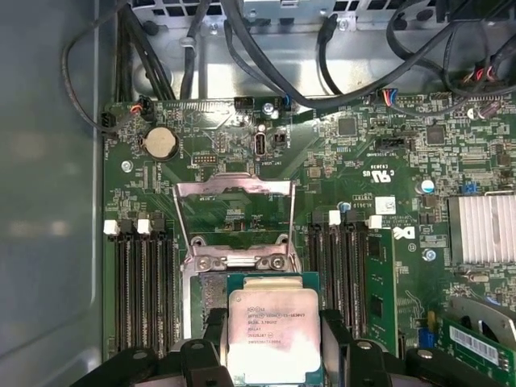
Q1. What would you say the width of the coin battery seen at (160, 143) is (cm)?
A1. About 2.3 centimeters.

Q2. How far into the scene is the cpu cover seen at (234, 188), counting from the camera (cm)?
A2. About 21.0 centimeters.

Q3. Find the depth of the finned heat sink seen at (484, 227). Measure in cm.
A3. About 19.6 centimeters.

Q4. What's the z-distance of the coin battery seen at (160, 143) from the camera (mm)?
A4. About 206 millimeters.

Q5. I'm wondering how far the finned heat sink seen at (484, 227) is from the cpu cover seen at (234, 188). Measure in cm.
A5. About 15.8 centimeters.

